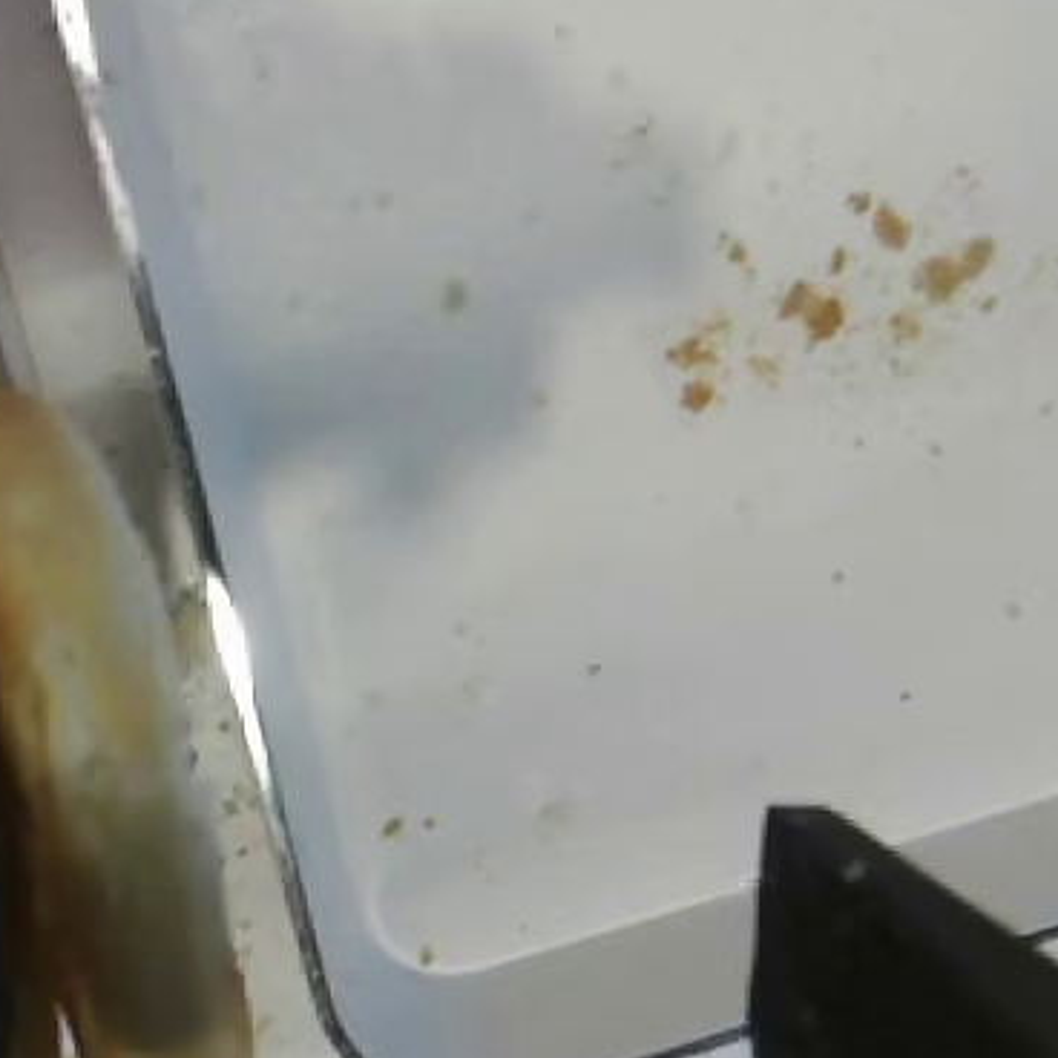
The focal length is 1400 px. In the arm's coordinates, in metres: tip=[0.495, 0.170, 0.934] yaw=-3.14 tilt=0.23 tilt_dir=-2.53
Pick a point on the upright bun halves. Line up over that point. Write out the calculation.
Upright bun halves: at (70, 771)
Where the gripper would land: (248, 610)
Gap right in the image ≈ -0.026 m
Gap up in the image ≈ 0.011 m (as if seen from straight overhead; perspective puts the point's pixel below the landing spot)
Image right, in the arm's axes = (cos(yaw), sin(yaw)) = (cos(-3.14), sin(-3.14)) = (-1.000, -0.002)
Image up, in the arm's axes = (-sin(yaw), cos(yaw)) = (0.002, -1.000)
Move = gap right * image right + gap up * image up = -0.026 * (-1.000, -0.002) + 0.011 * (0.002, -1.000) = (0.026, -0.011) m
Target = tip + move = (0.495, 0.170) + (0.026, -0.011) = (0.521, 0.159) m
Length of the move = sqrt(0.026^2 + (-0.011)^2) = 0.028 m
Lined up to begin with (within 0.02 m)? 0.028 >= 0.02, so no
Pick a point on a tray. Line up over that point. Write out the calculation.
Tray: at (602, 1001)
Where the gripper would land: (248, 610)
Gap right in the image ≈ 0.057 m
Gap up in the image ≈ -0.069 m
Image right, in the arm's axes = (cos(yaw), sin(yaw)) = (cos(-3.14), sin(-3.14)) = (-1.000, -0.002)
Image up, in the arm's axes = (-sin(yaw), cos(yaw)) = (0.002, -1.000)
Move = gap right * image right + gap up * image up = 0.057 * (-1.000, -0.002) + (-0.069) * (0.002, -1.000) = (-0.057, 0.069) m
Target = tip + move = (0.495, 0.170) + (-0.057, 0.069) = (0.438, 0.239) m
Length of the move = sqrt((-0.057)^2 + 0.069^2) = 0.089 m
Lined up to begin with (within 0.02 m)? 0.089 >= 0.02, so no
